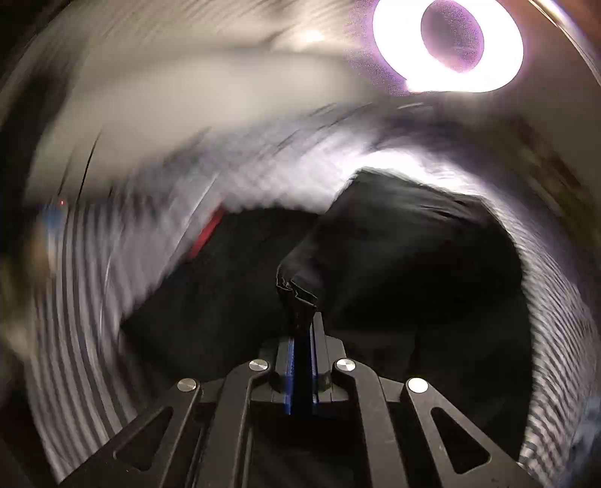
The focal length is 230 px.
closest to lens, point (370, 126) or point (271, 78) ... point (271, 78)
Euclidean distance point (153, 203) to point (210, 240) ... 149 millimetres
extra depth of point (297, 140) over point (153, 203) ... 143 millimetres
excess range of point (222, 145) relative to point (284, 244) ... 161 millimetres
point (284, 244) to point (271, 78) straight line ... 395 millimetres
